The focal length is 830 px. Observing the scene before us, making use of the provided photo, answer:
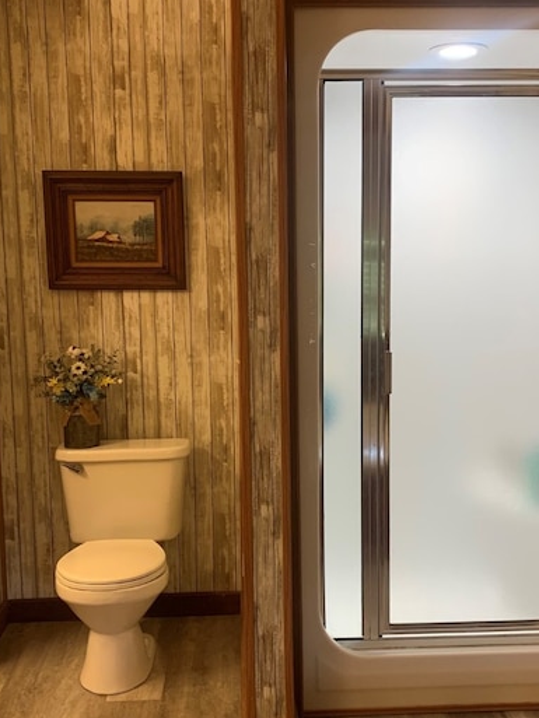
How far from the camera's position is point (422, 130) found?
111 inches

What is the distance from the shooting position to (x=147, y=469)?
10.4 ft

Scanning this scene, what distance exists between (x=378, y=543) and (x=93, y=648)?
1074mm

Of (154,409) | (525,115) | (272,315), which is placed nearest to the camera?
(272,315)

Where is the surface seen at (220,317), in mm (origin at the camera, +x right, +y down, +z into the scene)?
(-198, -167, 3377)

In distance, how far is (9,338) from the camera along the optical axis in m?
3.36

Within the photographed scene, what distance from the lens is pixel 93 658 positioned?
9.48 feet

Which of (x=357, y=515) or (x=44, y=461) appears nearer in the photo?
(x=357, y=515)

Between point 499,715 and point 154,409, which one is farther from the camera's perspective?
point 154,409

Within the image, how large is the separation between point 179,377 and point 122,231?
2.04ft

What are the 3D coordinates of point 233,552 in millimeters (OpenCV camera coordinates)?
(-154, 822, 3486)

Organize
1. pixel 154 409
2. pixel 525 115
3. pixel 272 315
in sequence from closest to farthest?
pixel 272 315 < pixel 525 115 < pixel 154 409

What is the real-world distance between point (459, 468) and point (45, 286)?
177 centimetres

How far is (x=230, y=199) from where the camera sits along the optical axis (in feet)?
10.9

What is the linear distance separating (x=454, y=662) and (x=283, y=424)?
101 centimetres

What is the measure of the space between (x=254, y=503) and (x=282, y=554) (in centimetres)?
17

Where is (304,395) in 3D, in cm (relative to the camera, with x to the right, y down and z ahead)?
(11, 11, 252)

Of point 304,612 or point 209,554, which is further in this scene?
point 209,554

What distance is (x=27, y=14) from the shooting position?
3.24 metres

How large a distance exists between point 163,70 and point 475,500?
2019 mm

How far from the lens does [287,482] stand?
2390 mm

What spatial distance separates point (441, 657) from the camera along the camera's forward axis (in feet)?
8.65

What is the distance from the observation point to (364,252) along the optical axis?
281 centimetres
